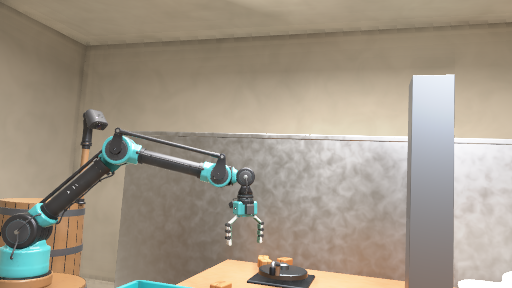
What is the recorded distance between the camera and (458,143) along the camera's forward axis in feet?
6.194

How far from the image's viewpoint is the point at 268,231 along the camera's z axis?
6.919 ft

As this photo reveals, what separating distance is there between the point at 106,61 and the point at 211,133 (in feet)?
9.355

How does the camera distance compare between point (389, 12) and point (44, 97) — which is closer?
point (389, 12)

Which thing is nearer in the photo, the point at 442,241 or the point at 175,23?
the point at 442,241

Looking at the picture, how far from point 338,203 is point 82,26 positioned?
340.9 centimetres

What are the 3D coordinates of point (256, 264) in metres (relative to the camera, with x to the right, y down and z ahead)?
(0.003, 0.634, 2.001)

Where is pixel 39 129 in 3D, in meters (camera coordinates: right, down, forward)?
(-2.279, -0.153, 4.005)

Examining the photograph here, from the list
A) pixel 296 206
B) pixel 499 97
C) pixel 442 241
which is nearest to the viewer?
pixel 442 241

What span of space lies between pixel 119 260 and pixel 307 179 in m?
1.271

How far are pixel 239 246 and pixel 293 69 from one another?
2208mm

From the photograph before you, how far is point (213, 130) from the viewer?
13.172 feet

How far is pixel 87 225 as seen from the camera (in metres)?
4.320

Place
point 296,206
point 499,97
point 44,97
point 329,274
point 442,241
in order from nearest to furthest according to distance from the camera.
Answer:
point 442,241 < point 329,274 < point 296,206 < point 499,97 < point 44,97

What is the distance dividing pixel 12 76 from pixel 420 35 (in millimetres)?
3906

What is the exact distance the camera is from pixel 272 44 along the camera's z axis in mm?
3939

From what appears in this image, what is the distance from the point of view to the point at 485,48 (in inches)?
132.42

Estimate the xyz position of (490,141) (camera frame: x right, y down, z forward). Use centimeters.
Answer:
(113.8, -1.2, 184.6)

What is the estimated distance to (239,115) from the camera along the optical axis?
3.951 metres

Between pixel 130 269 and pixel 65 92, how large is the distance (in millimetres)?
2797

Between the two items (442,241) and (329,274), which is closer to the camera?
(442,241)

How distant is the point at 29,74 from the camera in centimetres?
386.9

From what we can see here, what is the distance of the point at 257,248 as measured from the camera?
83.27 inches
